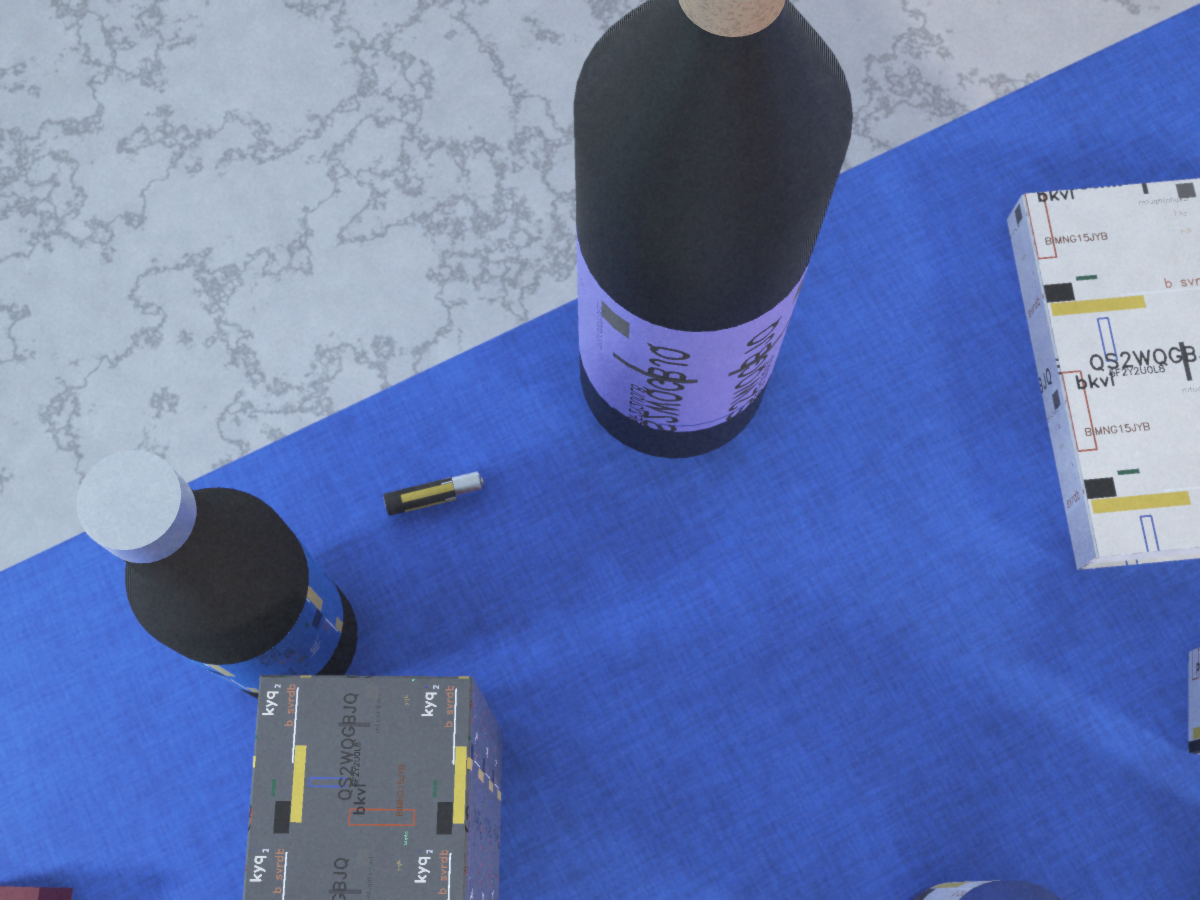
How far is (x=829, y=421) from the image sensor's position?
0.665 m

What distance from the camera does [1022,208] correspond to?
2.209ft

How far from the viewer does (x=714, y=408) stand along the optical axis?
1.961 feet

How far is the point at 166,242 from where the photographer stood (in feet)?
5.158

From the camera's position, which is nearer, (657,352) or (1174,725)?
(657,352)

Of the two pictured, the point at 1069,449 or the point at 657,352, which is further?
the point at 1069,449

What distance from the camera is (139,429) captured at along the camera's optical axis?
1.508 m

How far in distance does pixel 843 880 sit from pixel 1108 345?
0.872 feet

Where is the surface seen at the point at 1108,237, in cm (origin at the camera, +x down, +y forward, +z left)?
(-9.9, 66.5, -23.6)

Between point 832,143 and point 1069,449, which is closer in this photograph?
point 832,143

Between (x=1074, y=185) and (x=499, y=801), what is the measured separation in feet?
1.322

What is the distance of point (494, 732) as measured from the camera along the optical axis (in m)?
0.570

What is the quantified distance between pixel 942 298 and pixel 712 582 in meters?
0.179

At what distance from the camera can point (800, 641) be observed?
635 millimetres

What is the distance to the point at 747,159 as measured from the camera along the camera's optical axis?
0.419 meters

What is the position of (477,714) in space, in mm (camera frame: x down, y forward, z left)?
(90, 486, 42)

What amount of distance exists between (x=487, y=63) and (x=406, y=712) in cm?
129.4

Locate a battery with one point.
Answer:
(433,493)
